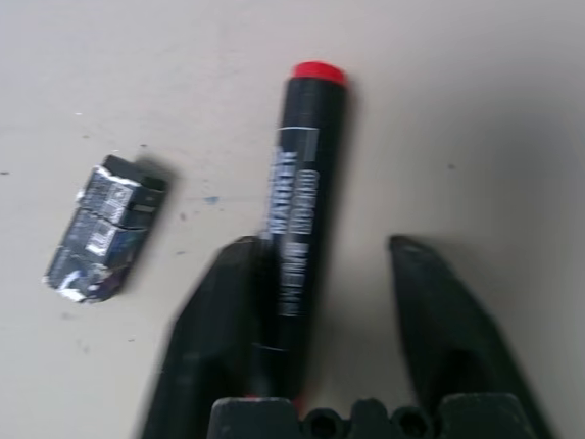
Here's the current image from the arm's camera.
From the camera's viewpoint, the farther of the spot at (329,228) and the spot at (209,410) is the spot at (329,228).
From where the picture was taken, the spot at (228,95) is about 13.3 centimetres away.
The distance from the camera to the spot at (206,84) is 13.3 centimetres.
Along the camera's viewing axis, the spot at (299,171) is 11.8 centimetres out.
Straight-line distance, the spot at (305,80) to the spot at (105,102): 6.9 centimetres.
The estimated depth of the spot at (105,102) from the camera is 13.7 centimetres.
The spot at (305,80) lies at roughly 12.0 centimetres from the camera.
